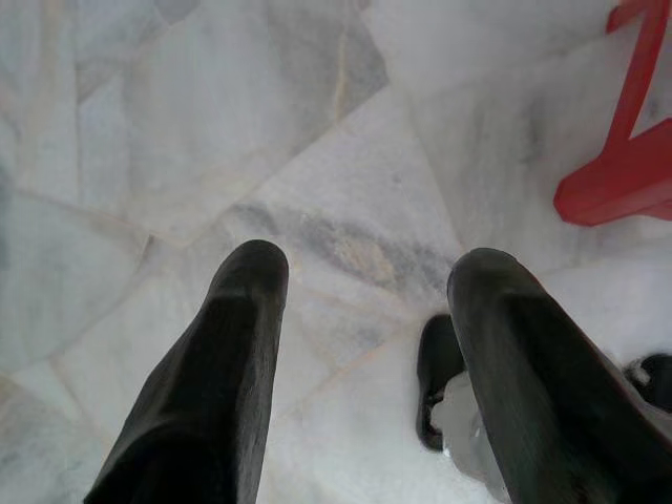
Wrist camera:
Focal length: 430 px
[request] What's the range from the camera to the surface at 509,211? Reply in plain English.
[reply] From where the picture was taken, the surface at 509,211 is about 63.9 cm away.
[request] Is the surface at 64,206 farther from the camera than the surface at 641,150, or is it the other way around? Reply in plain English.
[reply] Ranking the surface at 64,206 and the surface at 641,150 by depth, the farther comes out as the surface at 64,206.
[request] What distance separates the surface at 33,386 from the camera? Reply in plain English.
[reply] The camera sees the surface at 33,386 at a depth of 77.8 cm.
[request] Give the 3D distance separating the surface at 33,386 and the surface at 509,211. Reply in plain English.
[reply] The surface at 33,386 and the surface at 509,211 are 88.8 cm apart.
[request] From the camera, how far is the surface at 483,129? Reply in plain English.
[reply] The z-distance from the camera to the surface at 483,129 is 65.1 cm.
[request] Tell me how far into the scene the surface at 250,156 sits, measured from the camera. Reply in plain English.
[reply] By my estimate, the surface at 250,156 is 70.5 cm from the camera.
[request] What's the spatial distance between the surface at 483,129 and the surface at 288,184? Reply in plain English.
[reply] Taking depth into account, the surface at 483,129 and the surface at 288,184 are 31.8 cm apart.
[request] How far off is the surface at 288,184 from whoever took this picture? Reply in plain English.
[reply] From the viewpoint of this photo, the surface at 288,184 is 69.2 cm away.
